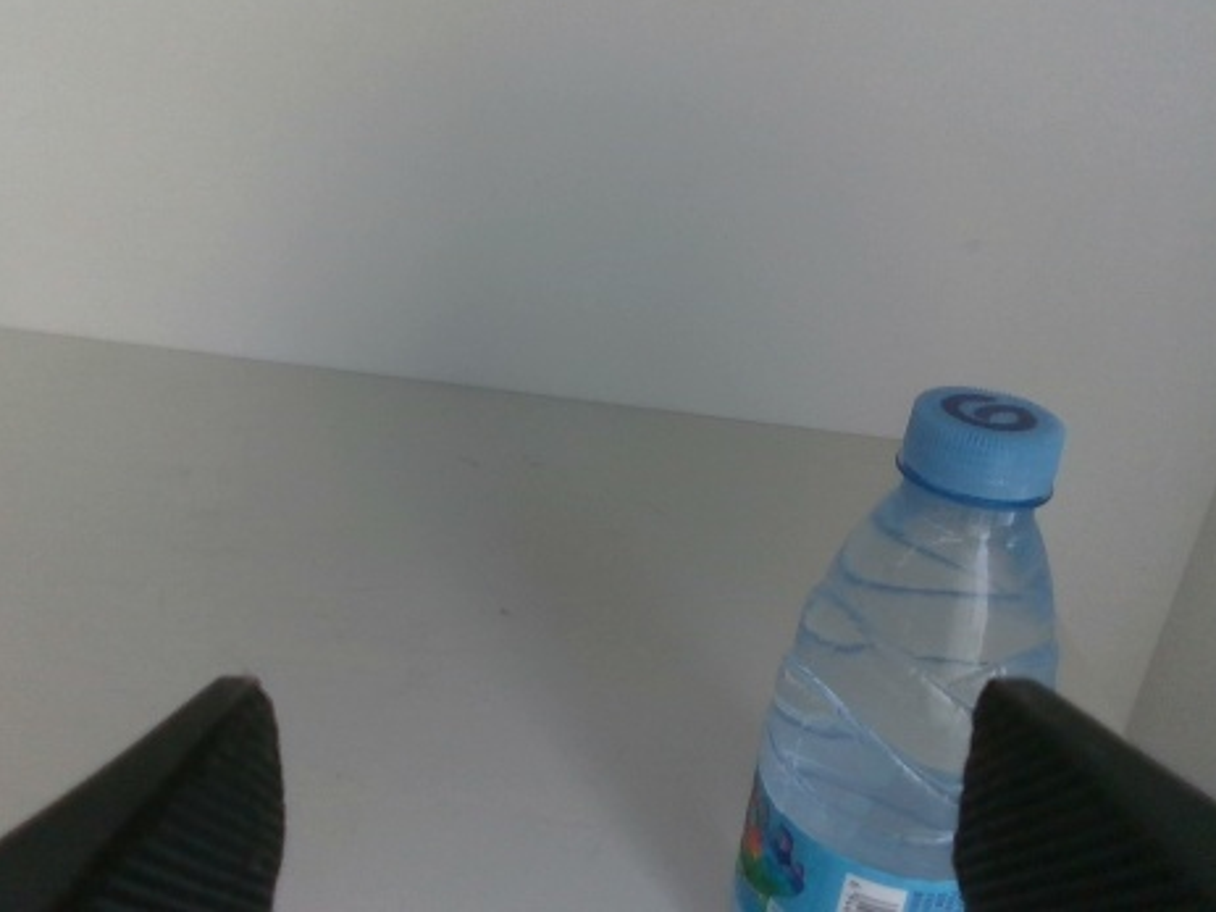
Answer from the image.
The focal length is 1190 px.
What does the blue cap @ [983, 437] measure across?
1.2 inches.
